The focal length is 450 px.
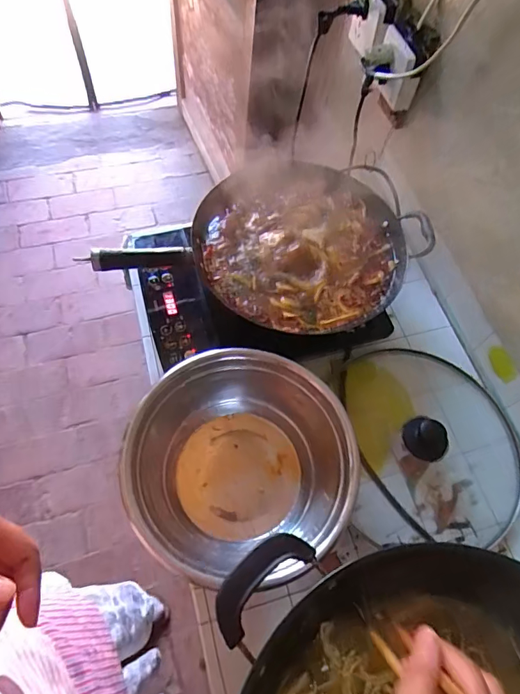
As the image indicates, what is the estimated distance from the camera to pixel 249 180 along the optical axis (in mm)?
701

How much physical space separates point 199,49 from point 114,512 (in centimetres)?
152.8

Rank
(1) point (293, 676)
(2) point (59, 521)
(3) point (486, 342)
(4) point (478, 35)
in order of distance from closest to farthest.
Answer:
(1) point (293, 676), (4) point (478, 35), (3) point (486, 342), (2) point (59, 521)

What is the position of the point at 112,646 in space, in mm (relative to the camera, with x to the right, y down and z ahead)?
(-217, 439, 664)

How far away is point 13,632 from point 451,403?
625 millimetres

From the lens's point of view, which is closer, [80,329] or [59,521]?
[59,521]

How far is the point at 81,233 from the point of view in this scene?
1.74 m

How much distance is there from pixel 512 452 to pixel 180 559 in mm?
497

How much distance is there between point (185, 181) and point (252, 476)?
1556mm

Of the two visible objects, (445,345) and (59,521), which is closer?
(445,345)

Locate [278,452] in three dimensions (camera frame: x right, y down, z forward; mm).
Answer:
(26, 149, 638)

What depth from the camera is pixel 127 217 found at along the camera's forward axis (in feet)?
5.86

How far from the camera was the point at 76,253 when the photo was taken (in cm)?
165.4

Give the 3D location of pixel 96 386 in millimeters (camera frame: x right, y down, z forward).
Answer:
(-523, 124, 1439)

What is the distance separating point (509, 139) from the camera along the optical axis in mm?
567

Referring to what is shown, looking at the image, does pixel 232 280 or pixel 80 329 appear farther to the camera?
pixel 80 329

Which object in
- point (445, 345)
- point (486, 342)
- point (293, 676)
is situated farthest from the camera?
point (445, 345)

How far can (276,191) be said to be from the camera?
712mm

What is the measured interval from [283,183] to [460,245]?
28.9cm

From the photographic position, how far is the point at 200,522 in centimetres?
59.5

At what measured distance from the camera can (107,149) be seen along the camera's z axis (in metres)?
1.89

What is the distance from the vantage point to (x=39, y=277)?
160.0cm

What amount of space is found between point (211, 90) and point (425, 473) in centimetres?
143.4
